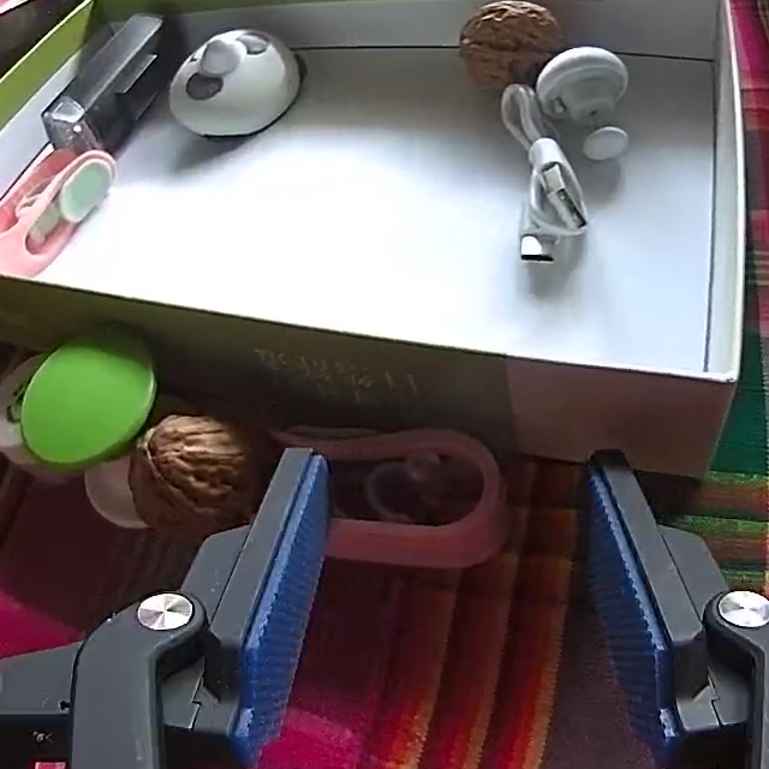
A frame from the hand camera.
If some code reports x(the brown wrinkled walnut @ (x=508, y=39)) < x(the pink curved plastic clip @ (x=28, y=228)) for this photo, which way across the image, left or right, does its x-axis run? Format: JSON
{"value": "left"}
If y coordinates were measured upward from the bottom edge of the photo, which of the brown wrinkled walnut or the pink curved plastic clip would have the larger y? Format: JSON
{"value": "the brown wrinkled walnut"}
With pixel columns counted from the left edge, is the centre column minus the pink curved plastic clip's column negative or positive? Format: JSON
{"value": "positive"}
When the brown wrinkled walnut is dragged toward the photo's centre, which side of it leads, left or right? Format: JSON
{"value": "left"}
